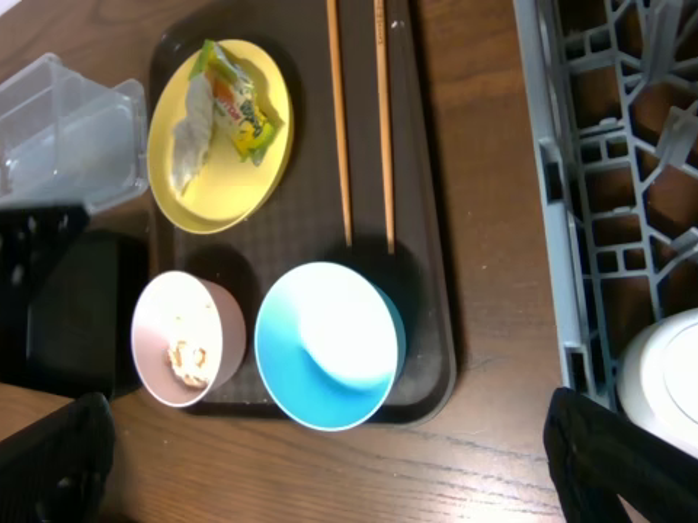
camera-to-spot at pixel (644, 448) distance (centimetres): 6.7
proximity winner the spot at pixel (333, 61) vs the spot at pixel (633, 361): spot at pixel (633, 361)
the spot at pixel (496, 147) compared to the spot at pixel (692, 314), nearer: spot at pixel (692, 314)
the spot at pixel (284, 372) distance from lens (centimetres): 37.3
the spot at pixel (602, 270) range from camera (centimetres): 29.0
